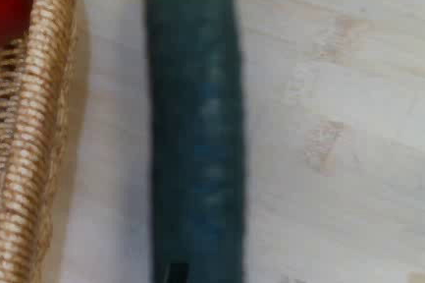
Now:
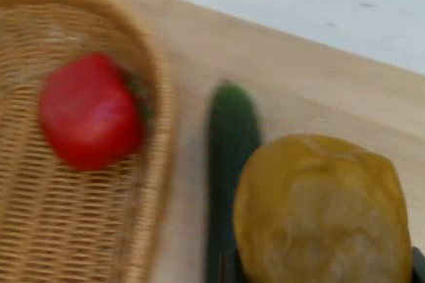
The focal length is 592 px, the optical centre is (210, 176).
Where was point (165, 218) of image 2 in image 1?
[78, 136]
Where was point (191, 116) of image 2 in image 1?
out of view
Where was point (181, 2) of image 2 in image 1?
out of view
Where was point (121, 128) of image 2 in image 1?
out of view
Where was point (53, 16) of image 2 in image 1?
out of view
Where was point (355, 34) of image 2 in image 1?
out of view
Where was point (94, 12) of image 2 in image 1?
out of view
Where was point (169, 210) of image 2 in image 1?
[83, 124]
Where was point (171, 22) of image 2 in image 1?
out of view
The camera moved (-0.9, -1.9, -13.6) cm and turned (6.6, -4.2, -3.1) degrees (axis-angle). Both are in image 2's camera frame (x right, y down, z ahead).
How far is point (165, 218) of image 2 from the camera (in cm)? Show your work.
Match in image 1: (78, 136)
Lens distortion: small
With the camera's turn undone = (78, 136) rotated by (-6.6, 4.2, 3.1) degrees = (124, 199)
Disparity in x = 124 − 165 = -41 px
Pixels from centre = 124 − 210 = -86 px
Depth = (focal length × move right − pixels from centre × move ahead) / disparity = (592 × (-0.9) − (-86) × (-13.6)) / (-41) = (-532.8 − 1169.6) / (-41) = -1702.4 / (-41) = 41.5 cm
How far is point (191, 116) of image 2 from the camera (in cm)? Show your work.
Match in image 1: out of view, so can't triangulate
Estimated depth ≈ 44.0 cm
